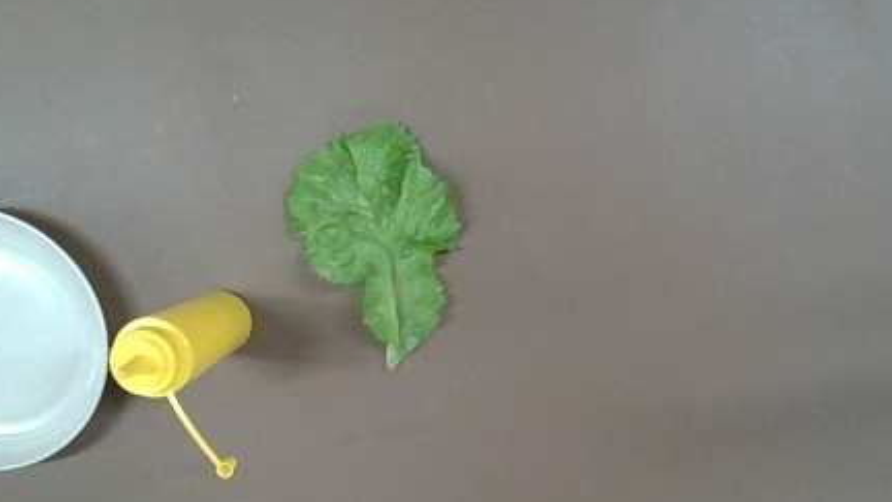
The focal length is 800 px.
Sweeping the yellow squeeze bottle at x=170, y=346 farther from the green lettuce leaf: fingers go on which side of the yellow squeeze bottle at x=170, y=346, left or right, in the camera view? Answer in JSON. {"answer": "right"}
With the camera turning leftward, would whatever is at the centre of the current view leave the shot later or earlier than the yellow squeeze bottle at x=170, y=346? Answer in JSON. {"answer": "earlier"}
